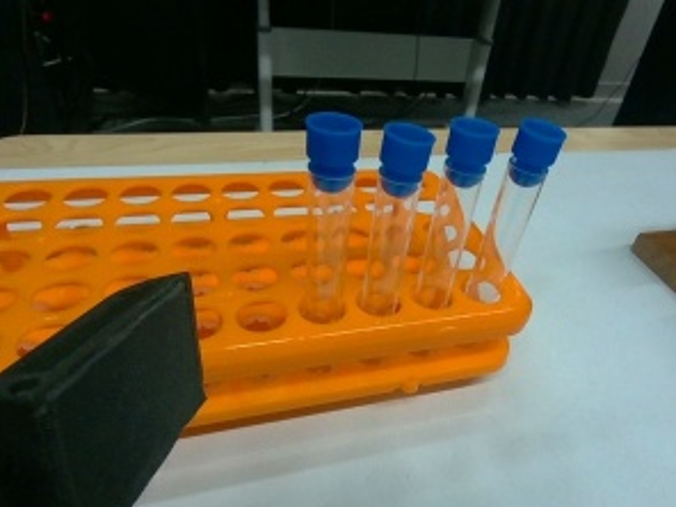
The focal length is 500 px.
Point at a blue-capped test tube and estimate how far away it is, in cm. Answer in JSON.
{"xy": [542, 135], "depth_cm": 16.5}
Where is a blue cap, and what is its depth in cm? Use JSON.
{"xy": [332, 129], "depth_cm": 14.7}
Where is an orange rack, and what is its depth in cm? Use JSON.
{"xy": [30, 245], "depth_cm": 19.4}
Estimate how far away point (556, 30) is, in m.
2.30
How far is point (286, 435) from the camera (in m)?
0.20
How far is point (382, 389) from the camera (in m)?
0.20
